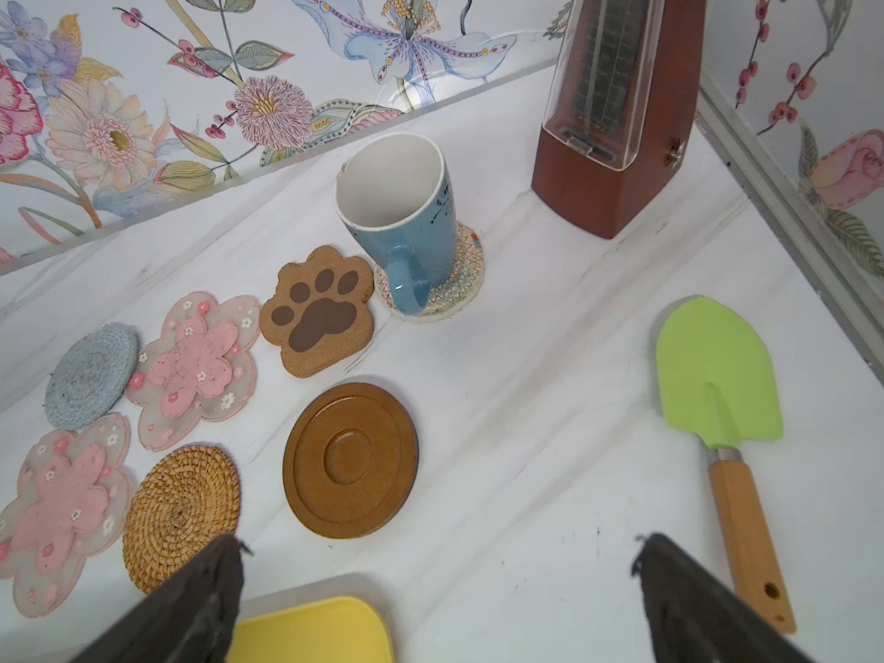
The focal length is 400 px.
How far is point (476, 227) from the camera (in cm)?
38.2
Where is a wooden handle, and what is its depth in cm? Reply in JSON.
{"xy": [757, 576], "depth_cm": 20.9}
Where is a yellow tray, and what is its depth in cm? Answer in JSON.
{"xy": [312, 653], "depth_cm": 27.0}
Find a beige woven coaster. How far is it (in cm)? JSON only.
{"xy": [184, 510], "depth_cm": 33.2}
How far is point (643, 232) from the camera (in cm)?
33.9
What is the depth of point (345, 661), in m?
0.263
